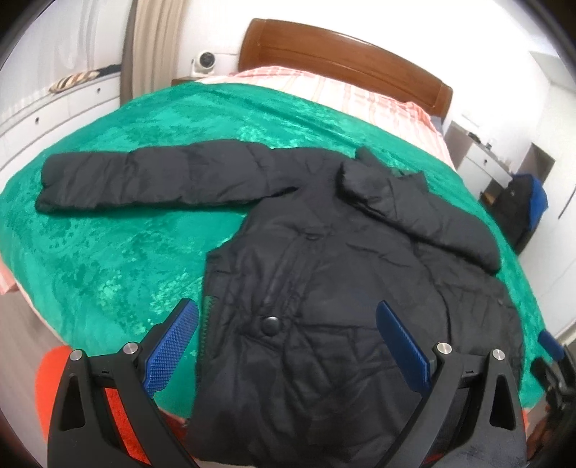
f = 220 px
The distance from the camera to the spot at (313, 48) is 49.7 inches.
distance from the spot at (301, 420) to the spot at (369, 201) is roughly 12.0 inches
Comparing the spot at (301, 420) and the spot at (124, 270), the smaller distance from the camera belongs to the spot at (301, 420).
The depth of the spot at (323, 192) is 13.3 inches.
